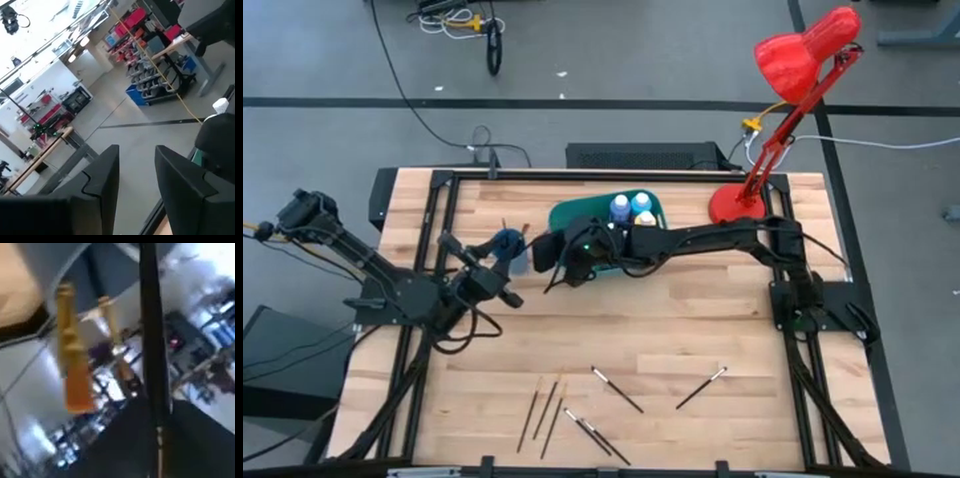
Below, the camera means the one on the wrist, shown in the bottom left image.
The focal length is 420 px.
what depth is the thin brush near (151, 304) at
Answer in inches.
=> about 4.6 in
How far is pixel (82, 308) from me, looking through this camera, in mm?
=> about 218 mm
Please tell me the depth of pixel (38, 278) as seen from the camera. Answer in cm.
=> about 17.9 cm
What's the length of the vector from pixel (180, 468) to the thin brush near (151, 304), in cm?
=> about 4.6 cm
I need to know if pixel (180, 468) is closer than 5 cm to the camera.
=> no
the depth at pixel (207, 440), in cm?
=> about 7.8 cm
